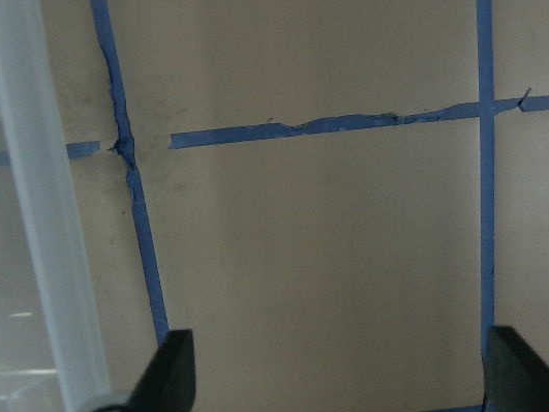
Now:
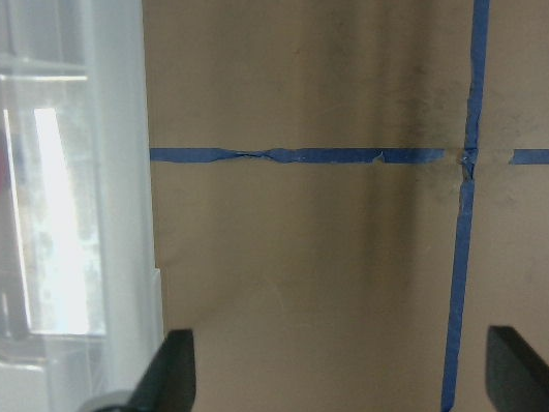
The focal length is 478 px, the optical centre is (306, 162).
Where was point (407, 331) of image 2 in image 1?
[113, 324]
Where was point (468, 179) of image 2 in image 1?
[132, 169]
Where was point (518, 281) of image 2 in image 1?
[210, 263]
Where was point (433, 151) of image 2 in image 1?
[88, 145]
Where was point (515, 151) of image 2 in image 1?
[172, 136]
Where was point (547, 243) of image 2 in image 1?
[229, 223]
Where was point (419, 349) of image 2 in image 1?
[129, 339]
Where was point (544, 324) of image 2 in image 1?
[248, 302]
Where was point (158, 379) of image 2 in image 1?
on the gripper
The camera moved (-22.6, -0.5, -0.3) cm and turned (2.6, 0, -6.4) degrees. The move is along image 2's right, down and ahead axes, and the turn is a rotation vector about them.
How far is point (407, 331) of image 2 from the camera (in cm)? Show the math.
Same point in image 1: (113, 324)
Lens distortion: small
With the camera's turn undone = (113, 324) rotated by (-2.6, 0, 6.4) degrees = (92, 325)
Disparity in x = 92 - 407 = -315 px
Pixels from centre = 92 - 306 = -214 px
Depth = (focal length * move right - pixels from centre * move ahead) / disparity = (478 * (-22.6) - (-214) * (-0.3)) / (-315) = (-10802.8 - 64.2) / (-315) = -10867 / (-315) = 34.5 cm
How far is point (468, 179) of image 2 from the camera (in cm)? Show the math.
Same point in image 1: (132, 169)
Lens distortion: small
With the camera's turn undone = (132, 169) rotated by (-2.6, 0, 6.4) degrees = (131, 171)
Disparity in x = 131 - 468 = -337 px
Pixels from centre = 131 - 306 = -175 px
Depth = (focal length * move right - pixels from centre * move ahead) / disparity = (478 * (-22.6) - (-175) * (-0.3)) / (-337) = (-10802.8 - 52.5) / (-337) = -10855.3 / (-337) = 32.2 cm
